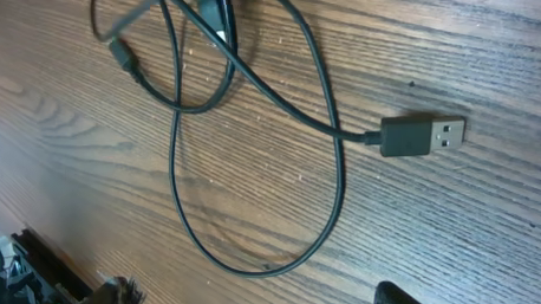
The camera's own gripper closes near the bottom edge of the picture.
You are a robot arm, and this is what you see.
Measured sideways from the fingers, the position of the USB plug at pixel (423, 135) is 62 millimetres right.
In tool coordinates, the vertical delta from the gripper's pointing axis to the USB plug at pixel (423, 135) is 18 millimetres up.
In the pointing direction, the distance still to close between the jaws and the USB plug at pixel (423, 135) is 66 millimetres.
